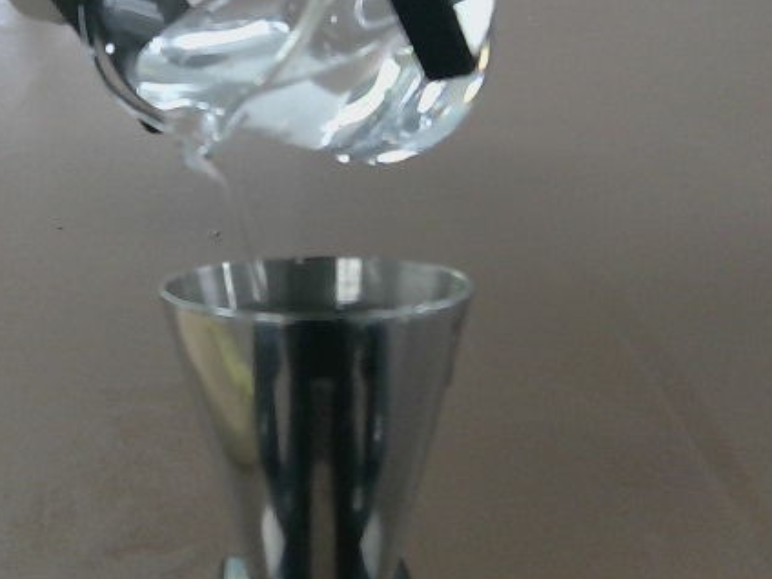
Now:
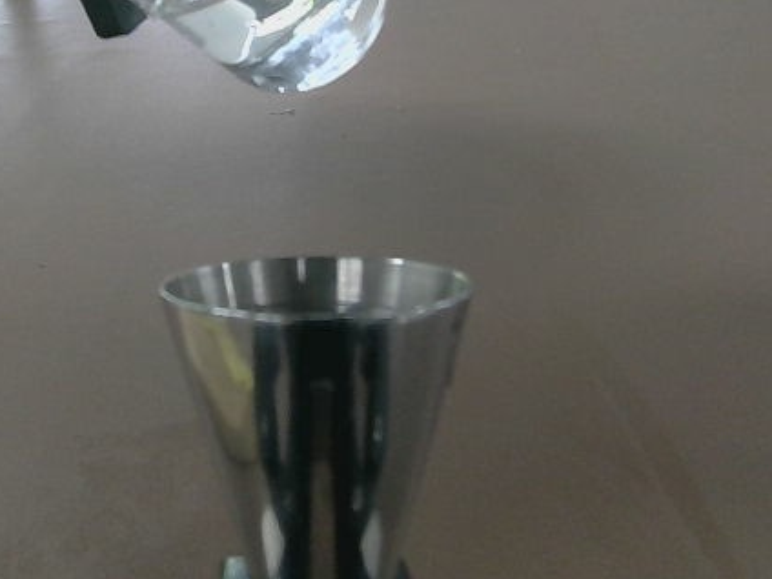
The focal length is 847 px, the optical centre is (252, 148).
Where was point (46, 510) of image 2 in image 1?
[76, 461]
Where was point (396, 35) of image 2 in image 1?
hidden
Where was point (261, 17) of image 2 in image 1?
moved
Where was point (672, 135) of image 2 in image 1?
[684, 99]
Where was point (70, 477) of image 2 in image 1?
[97, 430]
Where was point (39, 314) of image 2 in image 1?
[58, 274]
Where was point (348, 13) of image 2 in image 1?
moved
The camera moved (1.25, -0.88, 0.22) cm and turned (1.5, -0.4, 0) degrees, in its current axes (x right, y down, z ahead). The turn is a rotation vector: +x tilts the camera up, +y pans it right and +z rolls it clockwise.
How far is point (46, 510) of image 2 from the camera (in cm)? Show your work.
In image 1: (76, 461)
Lens distortion: small
With the camera's turn undone = (76, 461) rotated by (-1.5, 0.4, 0) degrees = (80, 486)
Shift in x = 80 - 46 = 34 px
Pixels from centre = 80 - 252 = -172 px
Depth = (focal length * move right - pixels from centre * move ahead) / shift = (847 * 1.25 - (-172) * 0.22) / 34 = (1058.75 - (-37.84)) / 34 = 1096.59 / 34 = 32.3 cm
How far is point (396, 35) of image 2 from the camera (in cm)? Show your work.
In image 1: hidden, so can't triangulate
Depth by eye: about 76.7 cm
